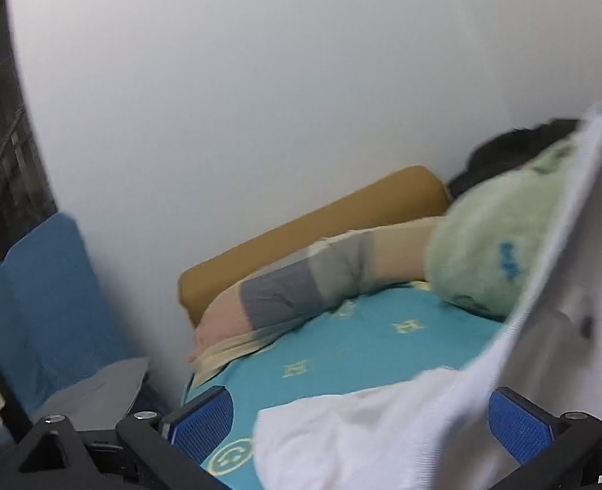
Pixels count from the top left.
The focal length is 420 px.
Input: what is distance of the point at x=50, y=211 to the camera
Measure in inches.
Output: Approx. 52.0 in
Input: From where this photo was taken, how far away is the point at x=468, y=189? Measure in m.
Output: Approx. 1.039 m
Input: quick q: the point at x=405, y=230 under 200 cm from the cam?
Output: Yes
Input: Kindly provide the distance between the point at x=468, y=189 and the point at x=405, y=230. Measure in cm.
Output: Approx. 26.9 cm
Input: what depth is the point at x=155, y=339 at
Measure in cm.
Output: Approx. 131.2 cm
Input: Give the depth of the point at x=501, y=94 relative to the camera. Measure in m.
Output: Approx. 1.236 m
